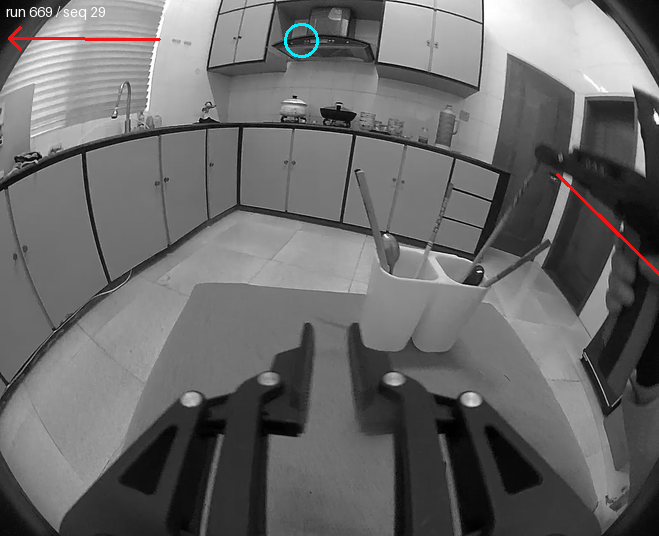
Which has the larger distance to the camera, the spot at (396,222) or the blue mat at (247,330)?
the spot at (396,222)
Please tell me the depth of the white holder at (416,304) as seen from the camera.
0.9 feet
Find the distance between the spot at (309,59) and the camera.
5.9 feet
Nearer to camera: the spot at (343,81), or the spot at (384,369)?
the spot at (384,369)
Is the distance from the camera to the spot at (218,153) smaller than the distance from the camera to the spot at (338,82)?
yes
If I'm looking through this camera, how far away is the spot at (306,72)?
6.2 feet
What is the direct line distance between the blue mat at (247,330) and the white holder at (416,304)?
0.7 feet
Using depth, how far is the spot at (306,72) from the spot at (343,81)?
1.3 feet
